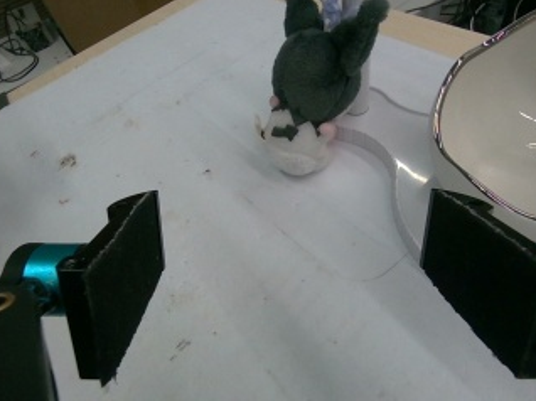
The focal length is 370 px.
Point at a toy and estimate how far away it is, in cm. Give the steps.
Location: (322, 56)
Edge pixels: (273, 71), (358, 91)
Span in the image = sqrt((358 - 273)^2 + (91 - 71)^2) = 87 px
Physical span: about 5.8 cm
Depth = focal length * physical span / span in the image = 370 * 5.8 / 87 = 24.7 cm
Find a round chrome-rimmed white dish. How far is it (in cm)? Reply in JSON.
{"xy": [523, 108], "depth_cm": 22.7}
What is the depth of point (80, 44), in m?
1.71
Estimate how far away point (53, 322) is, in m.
0.26
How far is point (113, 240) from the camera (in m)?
0.08
